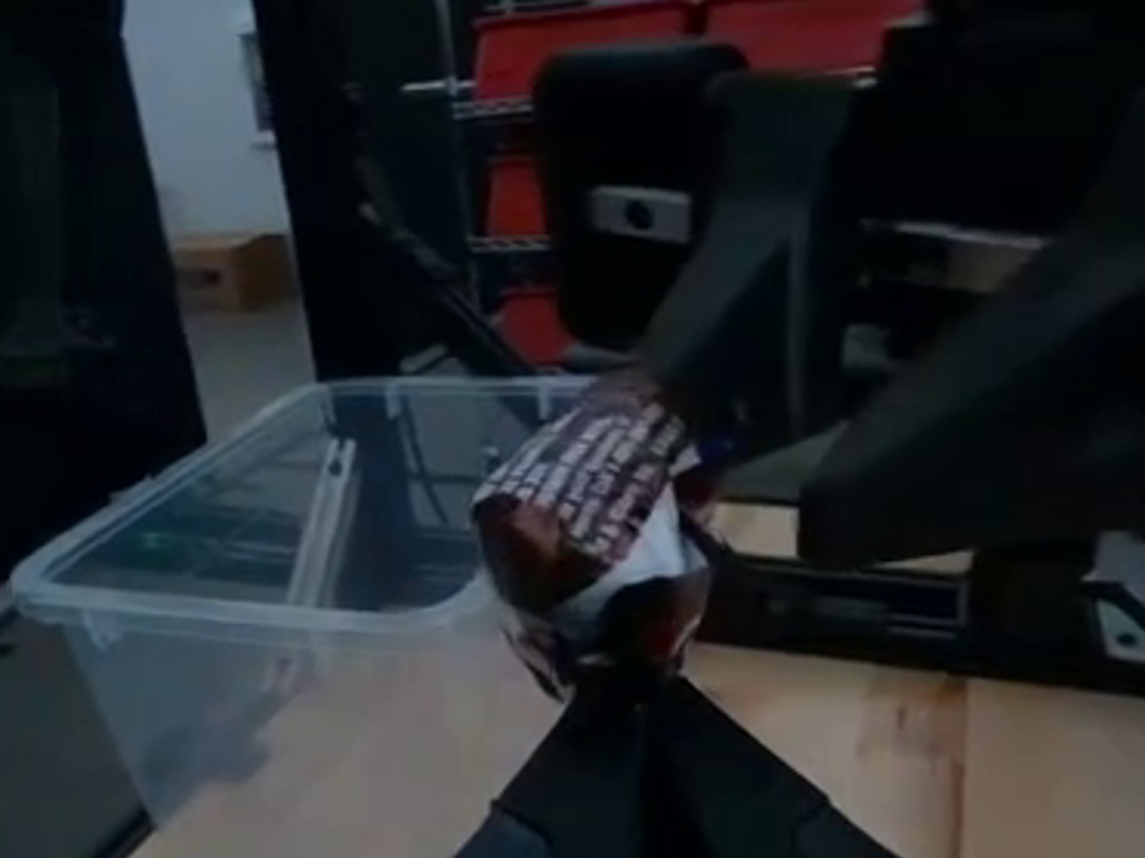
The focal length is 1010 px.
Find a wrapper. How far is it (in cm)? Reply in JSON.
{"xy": [597, 507], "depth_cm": 10.4}
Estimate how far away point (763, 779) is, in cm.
7.9
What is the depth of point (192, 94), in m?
4.541
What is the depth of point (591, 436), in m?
0.112
